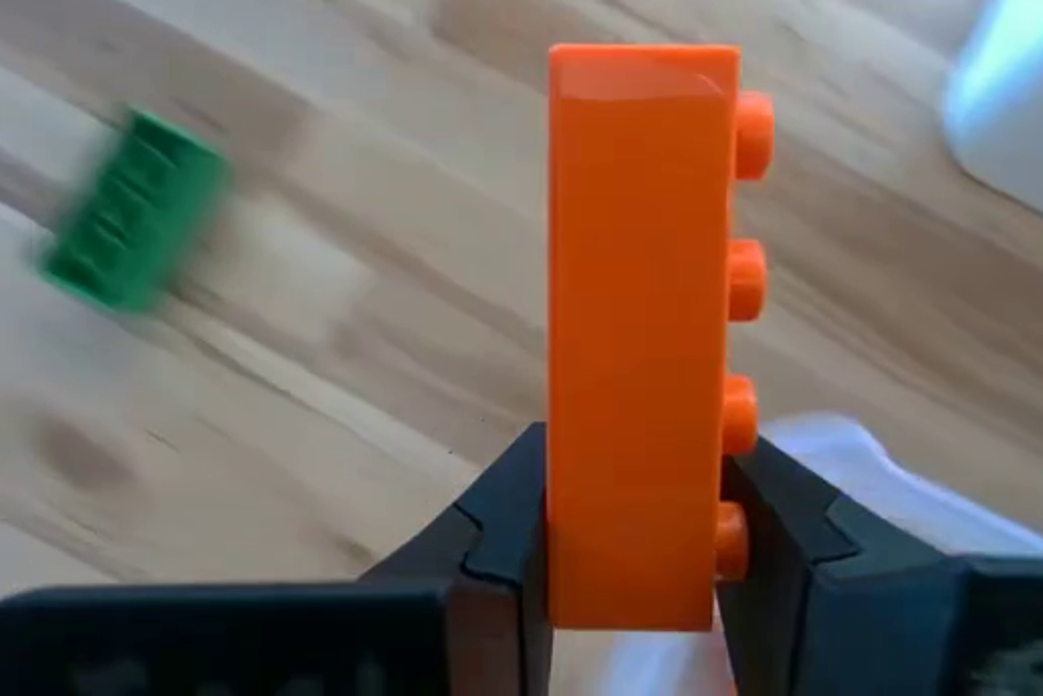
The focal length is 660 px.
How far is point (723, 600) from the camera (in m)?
0.083
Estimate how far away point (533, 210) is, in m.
0.248
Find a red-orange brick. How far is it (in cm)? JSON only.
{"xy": [640, 291], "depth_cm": 7.3}
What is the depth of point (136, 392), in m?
0.237
